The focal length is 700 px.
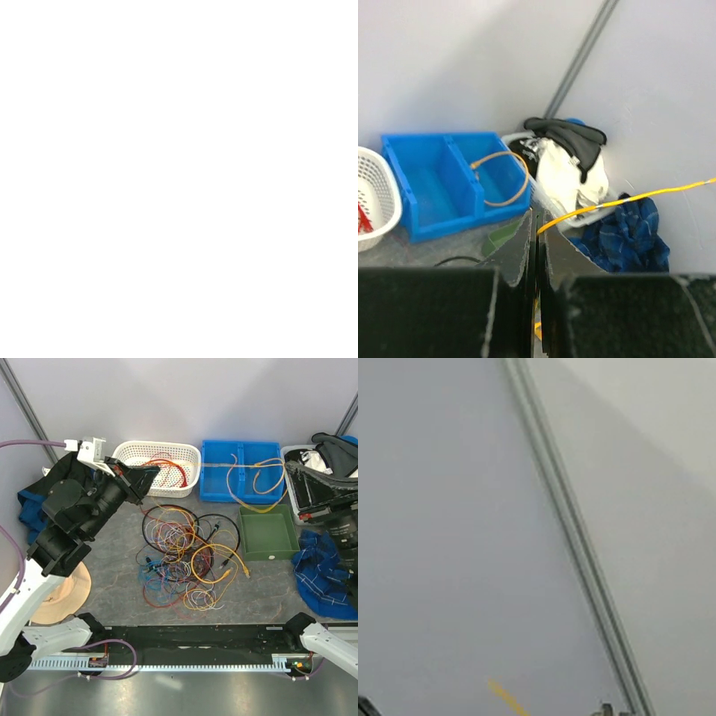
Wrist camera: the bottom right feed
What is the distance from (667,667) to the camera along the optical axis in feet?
3.456

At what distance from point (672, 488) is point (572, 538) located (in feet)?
0.731

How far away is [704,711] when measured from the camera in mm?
1017

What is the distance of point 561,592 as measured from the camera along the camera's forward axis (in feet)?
3.581

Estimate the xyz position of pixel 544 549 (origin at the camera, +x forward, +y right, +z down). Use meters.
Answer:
(1.091, 0.013, 0.021)

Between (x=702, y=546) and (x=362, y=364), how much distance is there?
0.515m

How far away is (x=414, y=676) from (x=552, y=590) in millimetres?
259

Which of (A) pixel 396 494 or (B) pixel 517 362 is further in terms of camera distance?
(B) pixel 517 362

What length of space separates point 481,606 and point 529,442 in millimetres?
274

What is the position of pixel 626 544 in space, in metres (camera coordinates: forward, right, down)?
(1.047, 0.135, 0.012)

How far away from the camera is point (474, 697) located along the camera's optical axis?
0.979 m

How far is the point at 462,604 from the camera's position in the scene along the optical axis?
3.280 feet

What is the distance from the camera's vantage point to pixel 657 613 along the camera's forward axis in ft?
3.403

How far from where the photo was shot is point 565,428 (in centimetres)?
107.8

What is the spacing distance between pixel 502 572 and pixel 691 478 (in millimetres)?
314

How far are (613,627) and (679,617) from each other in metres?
0.137

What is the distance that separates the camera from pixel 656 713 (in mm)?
1110

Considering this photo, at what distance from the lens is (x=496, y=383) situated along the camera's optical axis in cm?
110.3

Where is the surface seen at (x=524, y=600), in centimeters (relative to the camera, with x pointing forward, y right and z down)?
(105.3, -1.7, 9.7)

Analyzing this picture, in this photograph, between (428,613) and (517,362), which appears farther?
(517,362)
